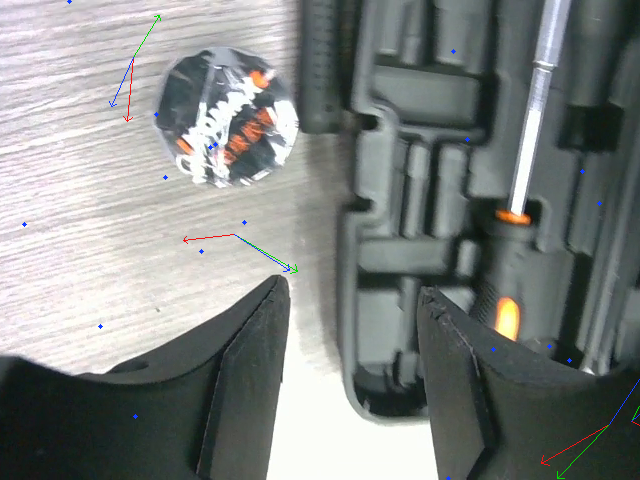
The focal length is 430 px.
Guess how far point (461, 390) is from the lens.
About 81 millimetres
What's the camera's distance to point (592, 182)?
About 208 millimetres
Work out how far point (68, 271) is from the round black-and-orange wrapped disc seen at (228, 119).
About 95 millimetres
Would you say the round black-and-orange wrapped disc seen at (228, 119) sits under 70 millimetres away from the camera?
No
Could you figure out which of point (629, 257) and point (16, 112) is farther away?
Point (629, 257)
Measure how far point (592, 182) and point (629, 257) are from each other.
About 48 millimetres
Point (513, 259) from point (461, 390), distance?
About 144 millimetres
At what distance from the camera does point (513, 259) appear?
About 206 millimetres
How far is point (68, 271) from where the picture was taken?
About 192 millimetres
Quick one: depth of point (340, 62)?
About 175 millimetres
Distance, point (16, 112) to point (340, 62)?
About 125 millimetres
